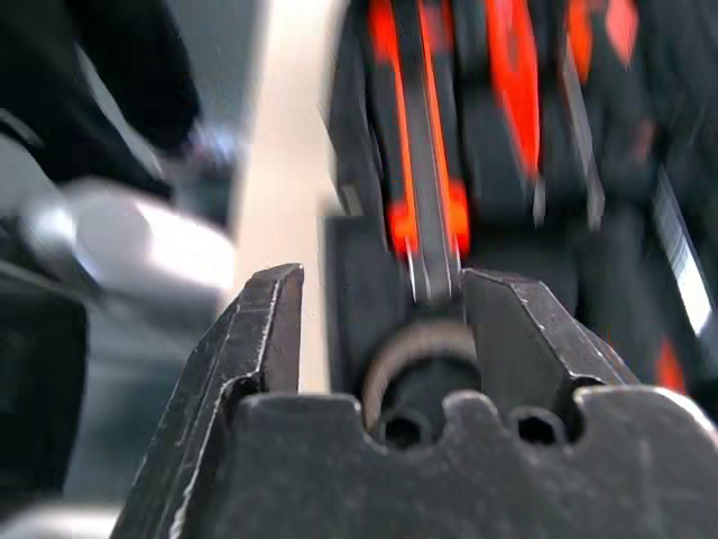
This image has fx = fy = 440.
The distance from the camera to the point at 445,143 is thirteen centimetres.
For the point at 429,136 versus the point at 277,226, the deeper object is the point at 277,226.
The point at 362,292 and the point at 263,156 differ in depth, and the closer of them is the point at 362,292.
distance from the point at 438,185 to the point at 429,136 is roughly two centimetres
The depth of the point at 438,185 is thirteen centimetres.
